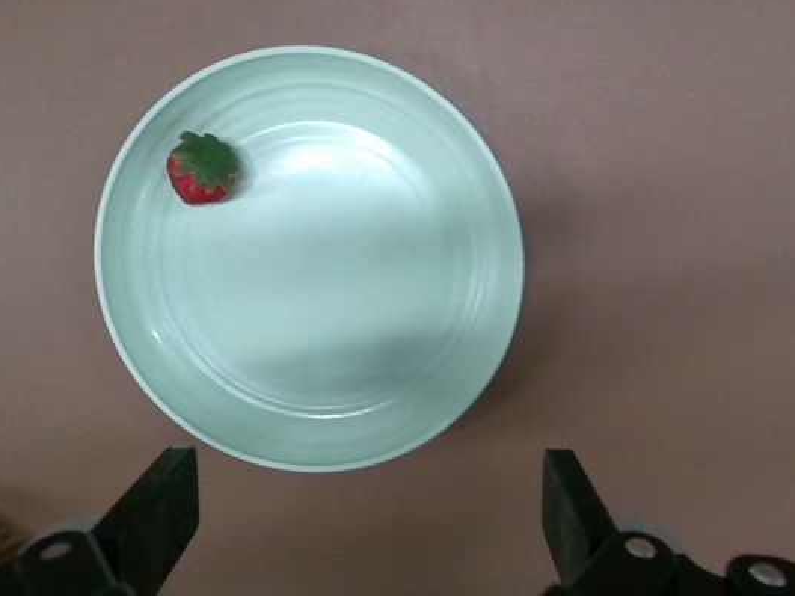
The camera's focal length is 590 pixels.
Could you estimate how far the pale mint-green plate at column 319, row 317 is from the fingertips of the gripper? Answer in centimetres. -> About 13.3 cm
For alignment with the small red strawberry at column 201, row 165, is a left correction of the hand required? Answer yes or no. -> Yes
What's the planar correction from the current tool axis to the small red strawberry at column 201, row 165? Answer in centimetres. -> Left 8.3 cm, up 8.7 cm
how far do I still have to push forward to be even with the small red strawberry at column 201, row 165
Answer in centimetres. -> About 10.4 cm
